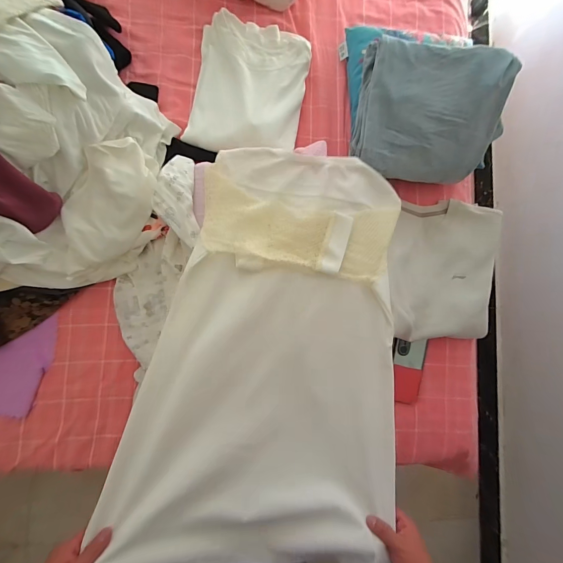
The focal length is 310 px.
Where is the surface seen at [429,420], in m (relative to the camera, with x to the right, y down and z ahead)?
(0.357, 0.336, 0.723)

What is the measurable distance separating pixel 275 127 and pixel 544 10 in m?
1.390

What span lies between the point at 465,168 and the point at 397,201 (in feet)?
0.609

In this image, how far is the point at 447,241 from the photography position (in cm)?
73.9

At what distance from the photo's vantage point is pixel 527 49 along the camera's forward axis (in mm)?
1299

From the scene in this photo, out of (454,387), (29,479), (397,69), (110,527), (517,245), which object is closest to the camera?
(110,527)

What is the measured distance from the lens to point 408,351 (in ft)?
2.368

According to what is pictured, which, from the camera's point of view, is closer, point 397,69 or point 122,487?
point 122,487

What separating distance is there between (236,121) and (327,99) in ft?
0.826

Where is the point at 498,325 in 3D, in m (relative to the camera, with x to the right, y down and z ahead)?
(0.863, 0.178, 1.204)

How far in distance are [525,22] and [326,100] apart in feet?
3.979

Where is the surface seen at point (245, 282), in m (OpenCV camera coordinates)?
(-0.069, 0.003, 0.589)

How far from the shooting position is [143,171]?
620mm

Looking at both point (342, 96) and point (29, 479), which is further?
point (29, 479)

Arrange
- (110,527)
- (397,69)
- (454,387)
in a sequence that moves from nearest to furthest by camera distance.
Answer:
(110,527)
(397,69)
(454,387)

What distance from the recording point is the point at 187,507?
19.44 inches

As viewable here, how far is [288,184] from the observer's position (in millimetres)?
624

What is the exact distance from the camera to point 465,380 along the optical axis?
29.14 inches

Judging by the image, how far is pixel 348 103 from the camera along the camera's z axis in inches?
30.19

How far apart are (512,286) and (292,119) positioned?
103.6cm

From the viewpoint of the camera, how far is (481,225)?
739 mm

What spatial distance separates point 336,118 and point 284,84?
148 millimetres

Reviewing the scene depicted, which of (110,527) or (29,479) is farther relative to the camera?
(29,479)
